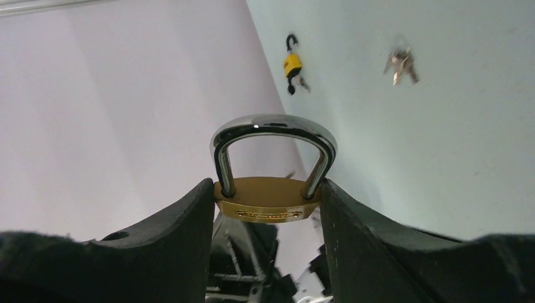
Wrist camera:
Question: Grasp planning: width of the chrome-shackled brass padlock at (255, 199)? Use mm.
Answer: Around 52 mm across.

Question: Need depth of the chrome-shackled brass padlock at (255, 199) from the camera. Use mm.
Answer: I'd say 144 mm.

